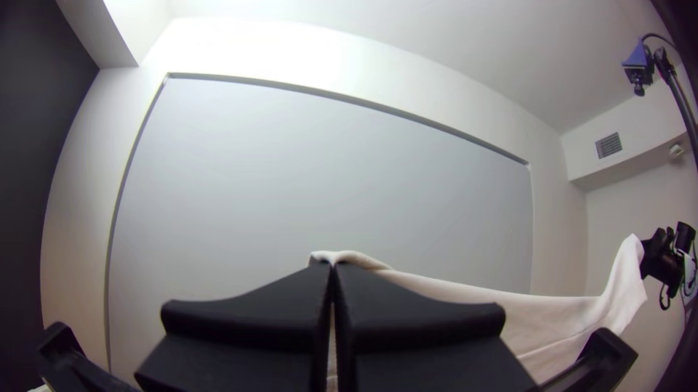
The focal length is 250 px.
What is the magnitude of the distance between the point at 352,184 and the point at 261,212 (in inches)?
12.93

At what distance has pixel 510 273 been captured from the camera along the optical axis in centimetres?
90.4

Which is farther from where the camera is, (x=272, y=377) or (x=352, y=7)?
(x=352, y=7)

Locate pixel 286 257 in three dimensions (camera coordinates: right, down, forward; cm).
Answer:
(-14.6, 18.3, 78.9)

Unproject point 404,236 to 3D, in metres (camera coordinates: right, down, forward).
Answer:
(0.262, 0.127, 0.865)

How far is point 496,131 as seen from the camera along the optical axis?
3.539 feet

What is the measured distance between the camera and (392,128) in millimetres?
969

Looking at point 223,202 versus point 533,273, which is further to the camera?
point 533,273

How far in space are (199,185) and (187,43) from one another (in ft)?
2.617

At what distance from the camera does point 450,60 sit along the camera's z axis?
1.034 meters

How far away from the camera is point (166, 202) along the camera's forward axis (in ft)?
2.507

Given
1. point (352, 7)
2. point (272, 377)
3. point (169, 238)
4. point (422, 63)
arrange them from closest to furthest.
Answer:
point (272, 377) < point (169, 238) < point (352, 7) < point (422, 63)

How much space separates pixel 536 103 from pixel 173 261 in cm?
199.1

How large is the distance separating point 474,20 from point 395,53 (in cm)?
45.4

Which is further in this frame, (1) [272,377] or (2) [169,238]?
(2) [169,238]

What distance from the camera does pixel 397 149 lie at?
0.947 m

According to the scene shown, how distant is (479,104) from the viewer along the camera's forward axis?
1.103 m

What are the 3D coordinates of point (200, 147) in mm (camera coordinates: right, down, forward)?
(-491, -202, 834)

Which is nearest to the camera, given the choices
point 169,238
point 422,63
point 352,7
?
point 169,238

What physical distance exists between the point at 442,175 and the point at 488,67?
0.700 meters

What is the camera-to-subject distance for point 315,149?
2.939ft

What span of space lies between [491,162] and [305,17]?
44.68 inches

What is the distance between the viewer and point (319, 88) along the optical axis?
0.950m
